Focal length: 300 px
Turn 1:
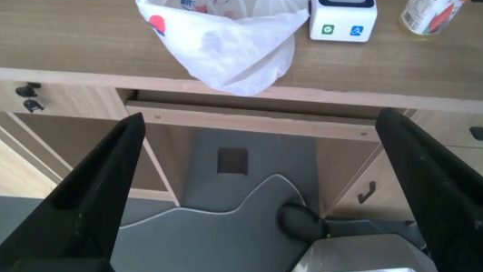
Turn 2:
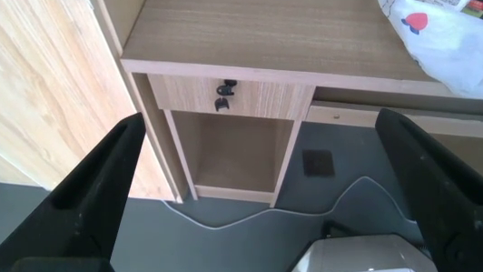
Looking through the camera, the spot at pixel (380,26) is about 53.7 cm away.
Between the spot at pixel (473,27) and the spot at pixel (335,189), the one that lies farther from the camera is the spot at pixel (335,189).
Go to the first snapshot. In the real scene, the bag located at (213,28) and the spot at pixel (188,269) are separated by 82.7 cm, point to point.
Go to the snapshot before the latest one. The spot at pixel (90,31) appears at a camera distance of 51.0 cm.
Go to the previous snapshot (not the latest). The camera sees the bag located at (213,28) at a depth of 39.0 cm.
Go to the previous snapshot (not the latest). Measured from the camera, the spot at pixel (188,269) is 97.2 cm away.
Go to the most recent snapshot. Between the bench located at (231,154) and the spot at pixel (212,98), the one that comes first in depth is the spot at pixel (212,98).
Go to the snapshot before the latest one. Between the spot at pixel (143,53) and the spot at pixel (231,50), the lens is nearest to the spot at pixel (231,50).
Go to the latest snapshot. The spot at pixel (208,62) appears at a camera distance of 47.4 cm.
